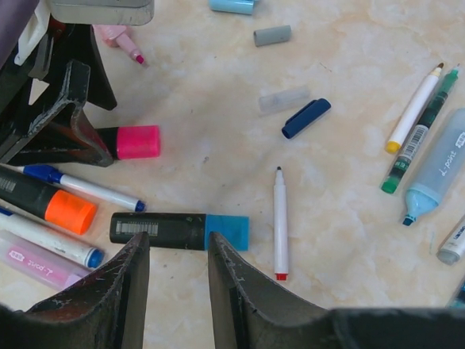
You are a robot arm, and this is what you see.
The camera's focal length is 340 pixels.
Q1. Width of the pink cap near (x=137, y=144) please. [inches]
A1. about 1.3 inches

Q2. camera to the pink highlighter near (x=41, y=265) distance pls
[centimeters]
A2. about 25.9 centimeters

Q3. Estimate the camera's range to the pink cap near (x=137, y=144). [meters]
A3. about 0.270 meters

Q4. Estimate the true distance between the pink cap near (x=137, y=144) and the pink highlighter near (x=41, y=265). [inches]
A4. about 4.6 inches

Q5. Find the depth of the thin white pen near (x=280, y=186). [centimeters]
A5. about 26.5 centimeters

